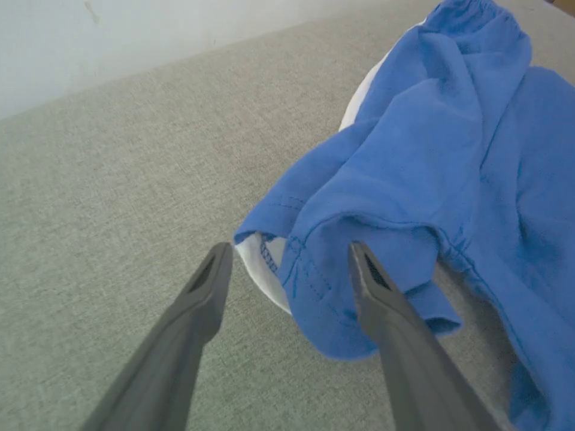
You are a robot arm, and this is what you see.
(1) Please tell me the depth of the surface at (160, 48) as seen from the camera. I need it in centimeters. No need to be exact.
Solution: 34 centimeters.
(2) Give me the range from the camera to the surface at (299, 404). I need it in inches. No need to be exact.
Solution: 5 inches.
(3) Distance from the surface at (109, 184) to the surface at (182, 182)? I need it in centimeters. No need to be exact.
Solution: 5 centimeters.
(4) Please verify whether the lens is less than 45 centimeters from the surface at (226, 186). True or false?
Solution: True.
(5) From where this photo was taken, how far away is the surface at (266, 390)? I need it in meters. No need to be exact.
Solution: 0.13 meters.
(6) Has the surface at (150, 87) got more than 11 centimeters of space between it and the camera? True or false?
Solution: True.
